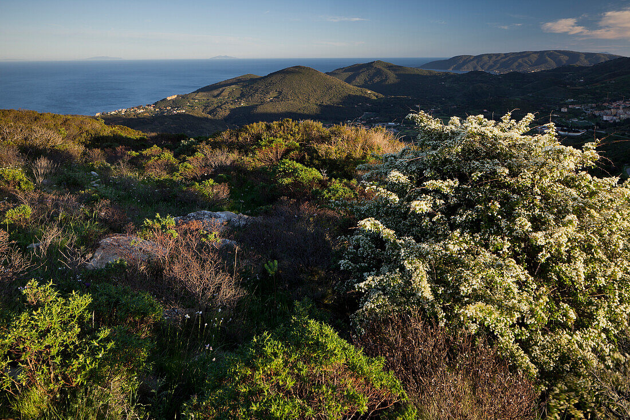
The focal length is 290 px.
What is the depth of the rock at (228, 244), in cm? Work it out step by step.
Endpoints: (219, 244), (237, 244)
True span: about 29.9 cm
Span in the image = 237 - 219 = 18 px
Depth = focal length * true span / span in the image = 290 * 29.9 / 18 = 481.7 cm
